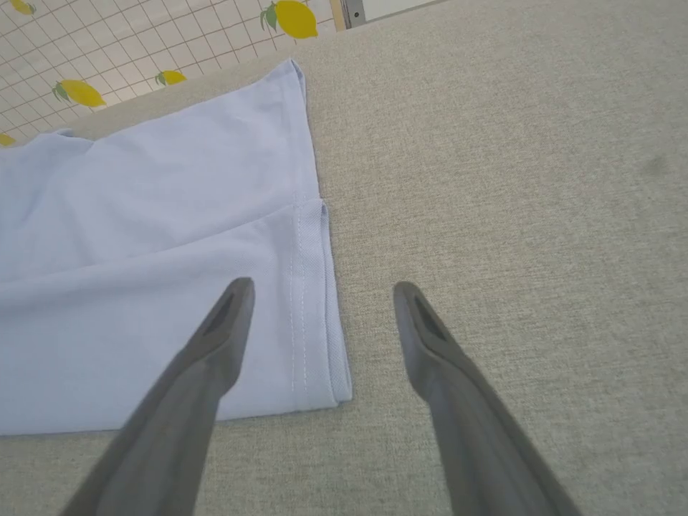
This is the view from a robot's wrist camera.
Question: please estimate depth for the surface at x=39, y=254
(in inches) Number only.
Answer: 9.8

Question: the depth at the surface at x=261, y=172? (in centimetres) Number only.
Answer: 24.6

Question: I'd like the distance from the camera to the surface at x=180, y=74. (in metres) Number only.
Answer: 0.861

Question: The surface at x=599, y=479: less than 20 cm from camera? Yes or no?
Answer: yes

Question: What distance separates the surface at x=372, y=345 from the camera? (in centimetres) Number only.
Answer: 17.1

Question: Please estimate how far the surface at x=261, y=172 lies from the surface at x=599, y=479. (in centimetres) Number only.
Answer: 23.9

